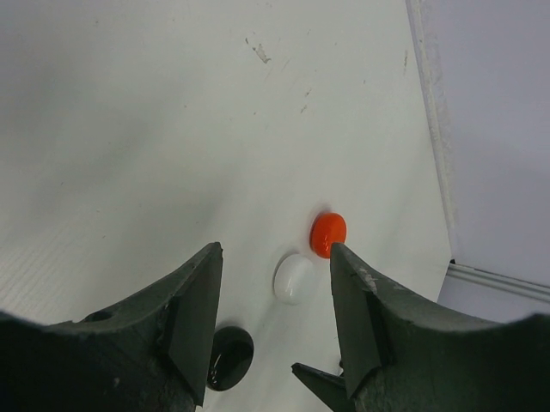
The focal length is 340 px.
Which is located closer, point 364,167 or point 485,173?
point 364,167

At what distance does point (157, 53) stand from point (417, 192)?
51.5 centimetres

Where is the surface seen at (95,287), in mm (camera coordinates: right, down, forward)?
(-103, 46, 185)

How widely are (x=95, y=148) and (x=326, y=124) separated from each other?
223 millimetres

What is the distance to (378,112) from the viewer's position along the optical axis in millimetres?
422

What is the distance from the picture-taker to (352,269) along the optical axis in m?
0.109

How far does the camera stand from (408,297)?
8.8 centimetres

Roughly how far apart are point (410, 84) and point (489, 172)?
255 millimetres

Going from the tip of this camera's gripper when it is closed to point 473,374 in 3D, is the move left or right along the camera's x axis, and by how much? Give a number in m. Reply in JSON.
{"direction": "right", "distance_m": 0.030}

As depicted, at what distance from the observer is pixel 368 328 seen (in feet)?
0.283

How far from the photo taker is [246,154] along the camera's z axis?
0.844ft

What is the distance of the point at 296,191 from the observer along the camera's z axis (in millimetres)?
316

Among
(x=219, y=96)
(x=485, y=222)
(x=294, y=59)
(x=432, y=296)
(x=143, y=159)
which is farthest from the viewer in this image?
(x=432, y=296)

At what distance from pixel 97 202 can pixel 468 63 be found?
49.5 centimetres

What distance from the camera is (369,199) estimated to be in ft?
1.459

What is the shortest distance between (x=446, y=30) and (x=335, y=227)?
31.5 centimetres

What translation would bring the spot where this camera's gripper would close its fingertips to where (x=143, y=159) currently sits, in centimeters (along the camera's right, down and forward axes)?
(-7.7, -4.6, 4.5)

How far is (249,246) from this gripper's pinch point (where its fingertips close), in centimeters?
13.1

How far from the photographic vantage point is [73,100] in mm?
161

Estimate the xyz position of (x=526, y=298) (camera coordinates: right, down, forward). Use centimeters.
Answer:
(62.4, 23.6, 84.0)

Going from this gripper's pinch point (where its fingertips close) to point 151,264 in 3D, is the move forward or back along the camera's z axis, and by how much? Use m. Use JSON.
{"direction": "forward", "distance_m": 0.061}

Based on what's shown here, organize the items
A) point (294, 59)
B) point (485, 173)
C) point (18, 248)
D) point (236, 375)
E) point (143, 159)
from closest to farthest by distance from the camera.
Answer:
point (18, 248)
point (143, 159)
point (236, 375)
point (294, 59)
point (485, 173)

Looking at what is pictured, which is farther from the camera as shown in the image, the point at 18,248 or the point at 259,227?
the point at 259,227

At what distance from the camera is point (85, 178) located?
171mm

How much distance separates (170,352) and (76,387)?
0.099ft

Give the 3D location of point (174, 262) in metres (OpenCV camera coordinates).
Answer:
(-0.070, 0.038, 0.223)

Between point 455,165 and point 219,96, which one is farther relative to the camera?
point 455,165
